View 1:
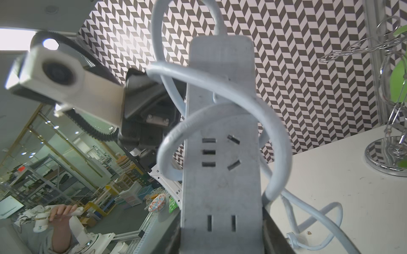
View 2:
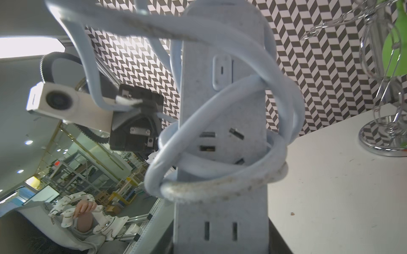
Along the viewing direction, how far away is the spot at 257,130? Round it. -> Around 0.07m
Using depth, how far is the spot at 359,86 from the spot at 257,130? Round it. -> Around 0.68m
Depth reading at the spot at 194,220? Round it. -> Around 0.07m
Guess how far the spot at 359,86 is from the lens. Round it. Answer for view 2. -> Around 0.50m
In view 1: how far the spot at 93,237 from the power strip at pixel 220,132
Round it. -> Around 1.19m
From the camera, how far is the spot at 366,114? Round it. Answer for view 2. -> Around 0.47m
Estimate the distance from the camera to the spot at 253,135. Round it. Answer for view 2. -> Around 0.07m
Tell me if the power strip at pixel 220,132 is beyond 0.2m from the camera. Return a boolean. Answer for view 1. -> False
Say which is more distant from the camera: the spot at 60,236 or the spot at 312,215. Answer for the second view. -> The spot at 60,236
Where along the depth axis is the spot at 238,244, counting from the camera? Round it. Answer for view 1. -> Around 0.08m
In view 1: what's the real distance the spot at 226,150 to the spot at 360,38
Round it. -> Around 0.66m
